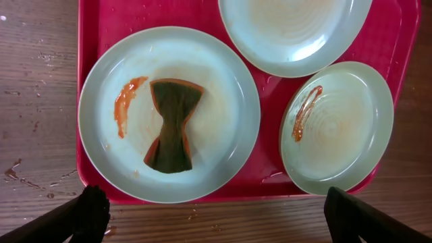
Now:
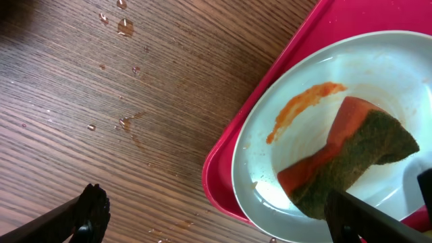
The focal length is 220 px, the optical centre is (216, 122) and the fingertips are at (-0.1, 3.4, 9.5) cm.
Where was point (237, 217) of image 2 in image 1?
[132, 202]
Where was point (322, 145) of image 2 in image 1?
[162, 121]
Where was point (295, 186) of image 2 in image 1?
[150, 157]
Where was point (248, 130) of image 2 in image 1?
[101, 136]
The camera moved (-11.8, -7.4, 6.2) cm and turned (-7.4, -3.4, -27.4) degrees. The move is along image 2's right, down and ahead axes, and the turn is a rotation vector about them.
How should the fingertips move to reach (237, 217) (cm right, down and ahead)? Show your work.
In image 1: (132, 202)
Lens distortion: small
Without the rotation = (132, 202) rotated by (7.4, 3.4, 27.4) degrees = (129, 129)
Shift in x = 129 − 237 = -108 px
Pixels from centre = 129 − 216 = -87 px
Depth = (focal length × move right − pixels from centre × move ahead) / shift = (220 × (-11.8) − (-87) × 6.2) / (-108) = (-2596 − (-539.4)) / (-108) = -2056.6 / (-108) = 19.0 cm
Right of the camera = (x − centre x) × depth / focal length = (237 − 216) × 19.0 / 220 = 1.8 cm
Down from the camera = (y − centre y) × depth / focal length = (217 − 122) × 19.0 / 220 = 8.2 cm
From the fingertips = (right, down, depth) − fingertips = (1.8, 8.2, 19.0) − (-0.1, 3.4, 9.5) = (1.9, 4.8, 9.5) cm
Between the fingers? no
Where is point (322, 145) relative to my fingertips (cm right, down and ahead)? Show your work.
In image 1: (162, 121)
Lens distortion: small
Without the rotation = (162, 121) rotated by (7.4, 3.4, 27.4) degrees = (188, 72)
Shift in x = 188 − 322 = -134 px
Pixels from centre = 188 − 216 = -28 px
Depth = (focal length × move right − pixels from centre × move ahead) / shift = (220 × (-11.8) − (-28) × 6.2) / (-134) = (-2596 − (-173.6)) / (-134) = -2422.4 / (-134) = 18.1 cm
Right of the camera = (x − centre x) × depth / focal length = (322 − 216) × 18.1 / 220 = 8.7 cm
Down from the camera = (y − centre y) × depth / focal length = (145 − 122) × 18.1 / 220 = 1.9 cm
From the fingertips = (right, down, depth) − fingertips = (8.7, 1.9, 18.1) − (-0.1, 3.4, 9.5) = (8.8, -1.5, 8.6) cm
Between the fingers? no
